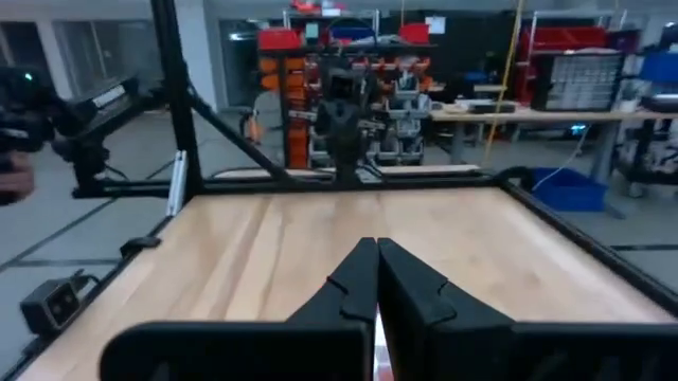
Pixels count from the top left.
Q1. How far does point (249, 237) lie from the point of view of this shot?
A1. 61.1 cm

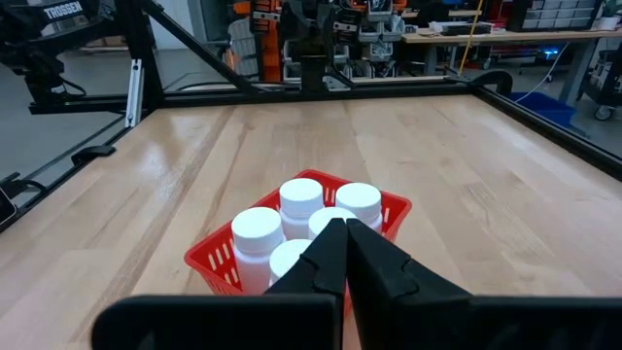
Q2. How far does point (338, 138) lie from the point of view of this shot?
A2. 53.4 cm

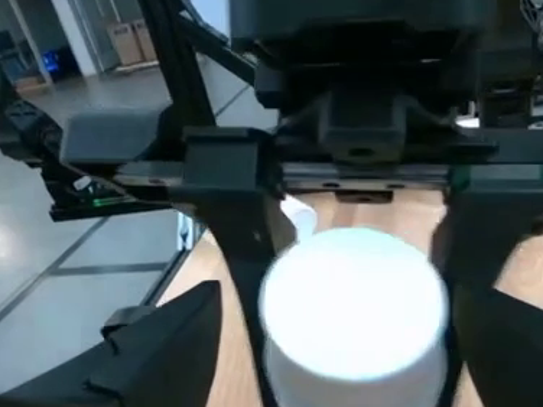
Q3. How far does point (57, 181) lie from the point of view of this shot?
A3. 69.5 cm

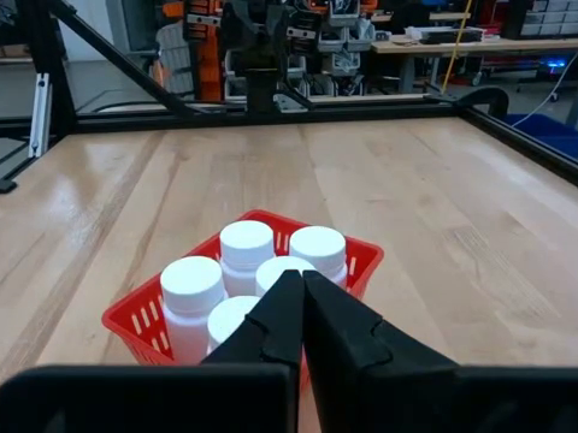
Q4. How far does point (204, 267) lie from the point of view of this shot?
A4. 22.8 cm

